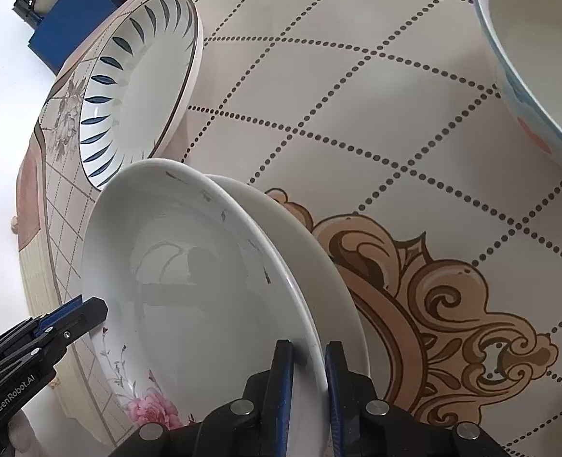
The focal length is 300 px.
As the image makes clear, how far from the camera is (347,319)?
12.0 centimetres

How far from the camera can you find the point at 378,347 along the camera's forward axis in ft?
0.477

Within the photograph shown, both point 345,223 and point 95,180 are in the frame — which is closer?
point 345,223

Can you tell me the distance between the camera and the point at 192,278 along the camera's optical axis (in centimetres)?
16.1

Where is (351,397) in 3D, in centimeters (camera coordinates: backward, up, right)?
(-7.6, -5.0, 2.1)

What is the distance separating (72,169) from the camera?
0.326 m

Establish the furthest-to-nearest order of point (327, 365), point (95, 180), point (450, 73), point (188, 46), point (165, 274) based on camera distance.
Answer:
point (95, 180) → point (188, 46) → point (165, 274) → point (450, 73) → point (327, 365)

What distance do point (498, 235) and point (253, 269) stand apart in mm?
117

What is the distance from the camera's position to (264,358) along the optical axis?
13.8 cm

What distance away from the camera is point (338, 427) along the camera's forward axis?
6.8cm

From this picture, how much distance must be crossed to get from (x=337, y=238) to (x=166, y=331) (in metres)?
0.126

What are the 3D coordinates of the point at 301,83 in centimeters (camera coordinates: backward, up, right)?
(-15.8, 8.4, 1.0)

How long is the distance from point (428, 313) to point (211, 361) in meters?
0.126

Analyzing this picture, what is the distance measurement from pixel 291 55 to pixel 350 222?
0.108 metres

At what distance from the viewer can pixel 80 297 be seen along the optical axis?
19.3cm

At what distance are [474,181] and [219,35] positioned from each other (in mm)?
195

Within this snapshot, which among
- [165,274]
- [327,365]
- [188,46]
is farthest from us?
[188,46]

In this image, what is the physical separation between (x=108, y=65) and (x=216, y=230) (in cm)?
24.9

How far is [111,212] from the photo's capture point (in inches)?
6.55

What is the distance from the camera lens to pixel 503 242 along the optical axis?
11.1cm

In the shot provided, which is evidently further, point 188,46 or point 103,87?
point 103,87

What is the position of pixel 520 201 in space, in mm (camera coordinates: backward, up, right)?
(-106, 18, 110)
